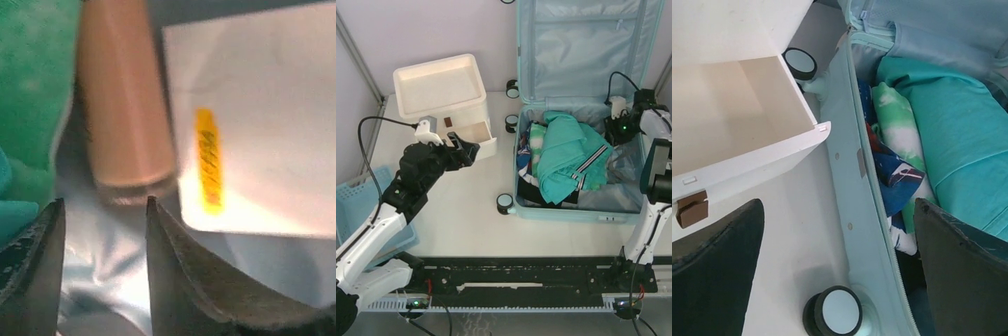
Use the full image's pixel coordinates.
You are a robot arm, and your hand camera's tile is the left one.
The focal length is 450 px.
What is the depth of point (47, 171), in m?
0.137
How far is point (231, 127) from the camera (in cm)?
15.6
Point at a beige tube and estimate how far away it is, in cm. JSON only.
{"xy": [123, 107], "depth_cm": 14.3}
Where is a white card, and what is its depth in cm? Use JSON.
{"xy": [300, 118], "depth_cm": 14.7}
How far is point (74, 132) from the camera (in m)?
0.164
